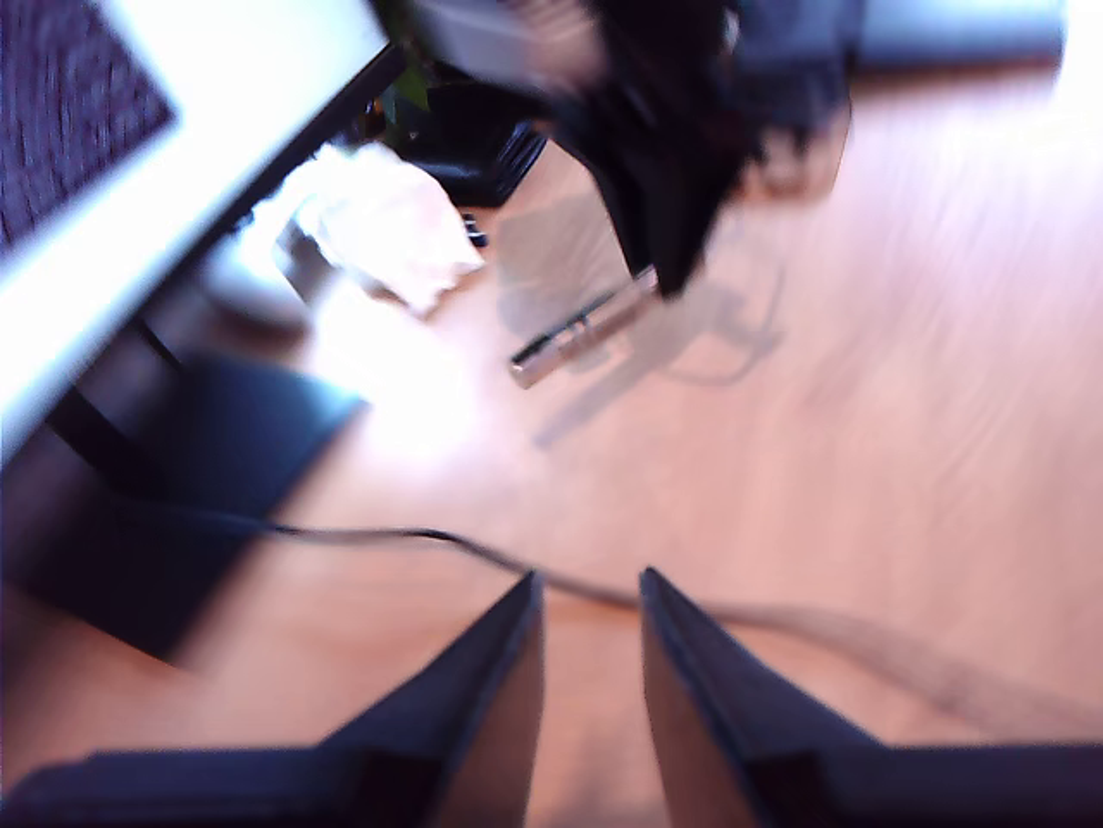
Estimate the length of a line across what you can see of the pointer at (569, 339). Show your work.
Physical size ≈ 6.7 cm
Edges: (514, 377), (656, 282)
Size in the image = √((656 - 514)² + (377 - 282)²) = 171 px
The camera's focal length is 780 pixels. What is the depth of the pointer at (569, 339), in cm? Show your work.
Depth = focal length · physical size / size in the image = 780 · 6.7 / 171 = 30.6 cm
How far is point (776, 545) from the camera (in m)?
0.323
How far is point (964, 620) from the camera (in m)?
0.268
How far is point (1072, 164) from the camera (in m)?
0.330
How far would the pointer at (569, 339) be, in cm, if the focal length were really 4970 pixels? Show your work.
Depth = focal length · physical size / size in the image = 4970 · 6.7 / 171 = 194.7 cm
